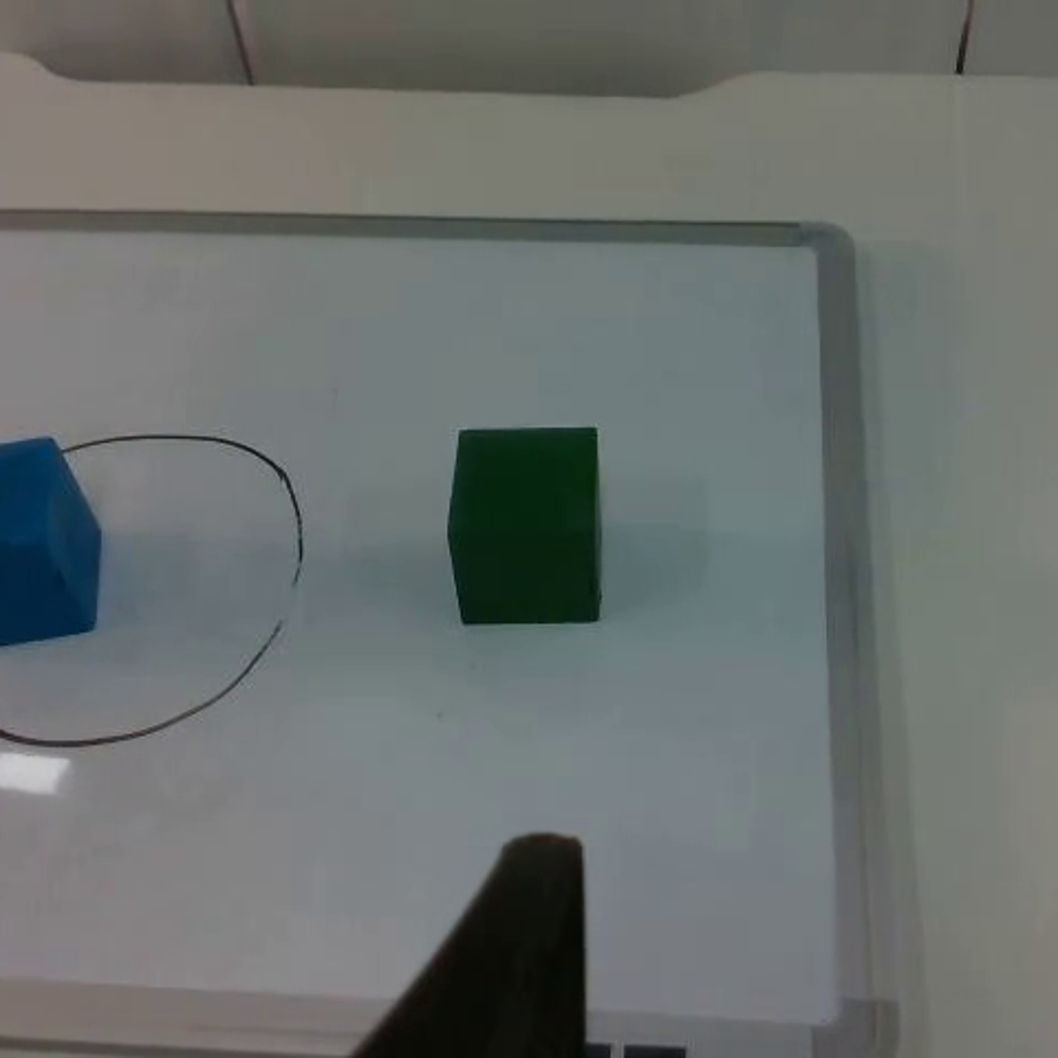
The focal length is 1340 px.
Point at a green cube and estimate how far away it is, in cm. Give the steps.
Location: (527, 527)
Edge pixels: (524, 428), (524, 622)
Size in the image = 622 - 428 = 194 px
Actual size: about 6.7 cm
Distance = focal length * actual size / size in the image = 1340 * 6.7 / 194 = 46.3 cm
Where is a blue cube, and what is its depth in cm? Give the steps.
Location: (16, 545)
Edge pixels: (20, 441), (20, 642)
Size in the image = 642 - 441 = 201 px
Actual size: about 6.9 cm
Distance = focal length * actual size / size in the image = 1340 * 6.9 / 201 = 46.0 cm
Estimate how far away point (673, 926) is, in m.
0.39
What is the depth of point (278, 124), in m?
0.70
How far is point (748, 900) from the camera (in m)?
0.40
